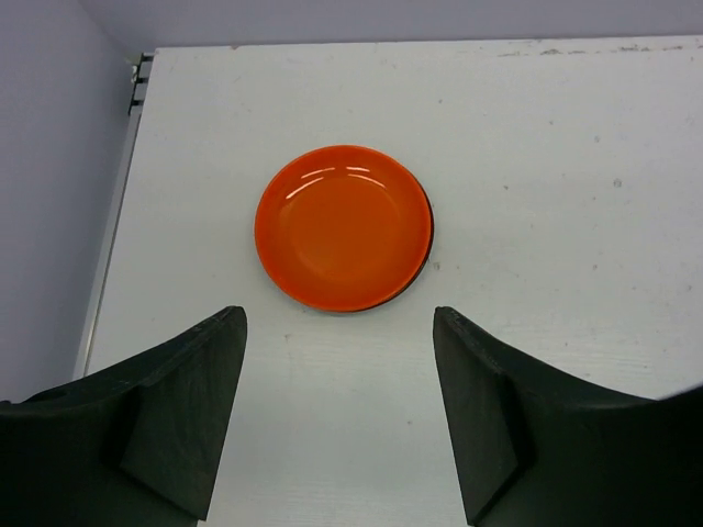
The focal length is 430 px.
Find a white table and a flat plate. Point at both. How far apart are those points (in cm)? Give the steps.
White table: at (572, 132), depth ≈ 39.4 cm
Flat plate: at (343, 227), depth ≈ 37.8 cm
Gap in the image plane ≈ 23.1 cm
Depth gap = 39.4 − 37.8 = 1.6 cm
Total distance = √(gap in the image plane² + depth gap²) = √(23.1² + 1.6²) = 23.2 cm
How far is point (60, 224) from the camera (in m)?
0.39
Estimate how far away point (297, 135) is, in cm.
42.0
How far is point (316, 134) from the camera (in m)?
0.42
